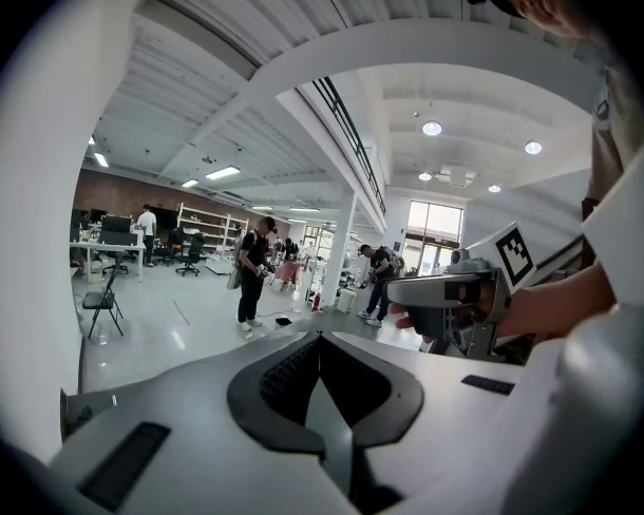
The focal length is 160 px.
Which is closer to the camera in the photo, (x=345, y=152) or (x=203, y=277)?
(x=345, y=152)

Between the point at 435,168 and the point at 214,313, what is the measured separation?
9046mm

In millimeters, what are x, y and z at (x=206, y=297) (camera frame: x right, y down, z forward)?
(-2378, 831, 2819)

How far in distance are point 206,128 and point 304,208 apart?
3.613 m

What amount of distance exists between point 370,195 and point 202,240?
4799mm

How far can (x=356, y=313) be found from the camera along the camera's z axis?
10.057 ft

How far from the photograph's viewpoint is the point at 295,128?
4.699ft

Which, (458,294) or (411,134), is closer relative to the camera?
(458,294)

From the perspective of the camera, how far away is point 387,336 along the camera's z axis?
2333 mm

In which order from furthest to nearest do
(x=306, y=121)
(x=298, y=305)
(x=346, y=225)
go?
(x=298, y=305) > (x=346, y=225) > (x=306, y=121)

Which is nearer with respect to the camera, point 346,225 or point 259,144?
point 259,144

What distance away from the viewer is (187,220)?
4458 millimetres

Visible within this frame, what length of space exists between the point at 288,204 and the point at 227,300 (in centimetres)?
349.7

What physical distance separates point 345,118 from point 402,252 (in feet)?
21.432

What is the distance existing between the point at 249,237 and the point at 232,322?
1435mm

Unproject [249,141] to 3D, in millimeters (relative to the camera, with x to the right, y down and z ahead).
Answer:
(-1176, -1892, 2122)

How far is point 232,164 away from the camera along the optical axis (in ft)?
9.728

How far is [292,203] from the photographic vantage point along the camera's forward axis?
5030 mm

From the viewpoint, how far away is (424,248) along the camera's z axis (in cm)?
698.6

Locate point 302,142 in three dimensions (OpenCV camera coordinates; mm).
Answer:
(-235, -1409, 1697)

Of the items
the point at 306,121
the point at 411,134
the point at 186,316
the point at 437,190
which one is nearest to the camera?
the point at 306,121

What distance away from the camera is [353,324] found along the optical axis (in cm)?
257.8

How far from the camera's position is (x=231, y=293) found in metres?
3.341
